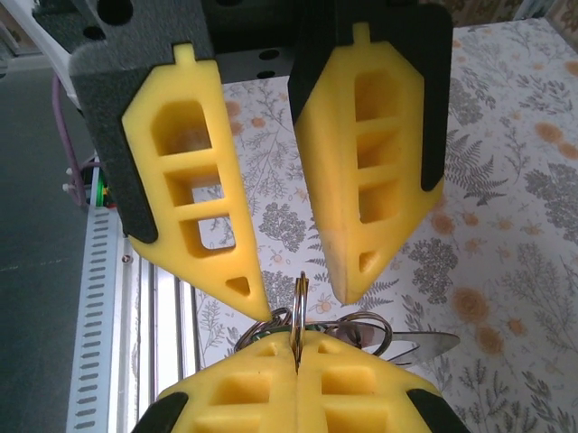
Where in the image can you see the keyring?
(298, 302)

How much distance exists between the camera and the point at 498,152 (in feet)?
1.693

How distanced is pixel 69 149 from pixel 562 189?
618 millimetres

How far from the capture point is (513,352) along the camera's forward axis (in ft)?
1.246

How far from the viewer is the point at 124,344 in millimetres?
380

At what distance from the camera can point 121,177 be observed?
0.072m

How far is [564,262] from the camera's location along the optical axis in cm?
43.2

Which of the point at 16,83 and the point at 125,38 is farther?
the point at 16,83

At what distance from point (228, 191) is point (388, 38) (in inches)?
1.82

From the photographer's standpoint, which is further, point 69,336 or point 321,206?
point 69,336

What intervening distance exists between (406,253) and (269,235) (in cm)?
17.2

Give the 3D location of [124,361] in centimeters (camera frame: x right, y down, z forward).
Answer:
(-17.8, 15.4, 37.2)

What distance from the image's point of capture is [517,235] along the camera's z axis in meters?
0.450

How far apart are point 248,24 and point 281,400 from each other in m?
0.089

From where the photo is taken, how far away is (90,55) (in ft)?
0.211

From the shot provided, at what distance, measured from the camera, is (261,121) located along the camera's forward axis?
1.774 ft

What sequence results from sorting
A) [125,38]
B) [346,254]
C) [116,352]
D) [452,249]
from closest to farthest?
[125,38] < [346,254] < [116,352] < [452,249]

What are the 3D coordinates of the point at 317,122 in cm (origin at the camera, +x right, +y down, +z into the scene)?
(0.7, -2.5, 9.4)
